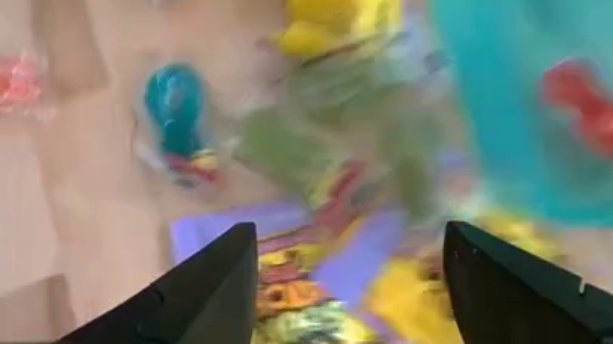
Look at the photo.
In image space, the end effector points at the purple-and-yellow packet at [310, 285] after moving down.
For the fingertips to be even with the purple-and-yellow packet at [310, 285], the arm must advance 5.9 centimetres.
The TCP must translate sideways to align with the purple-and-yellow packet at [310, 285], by 1.1 centimetres to the left.
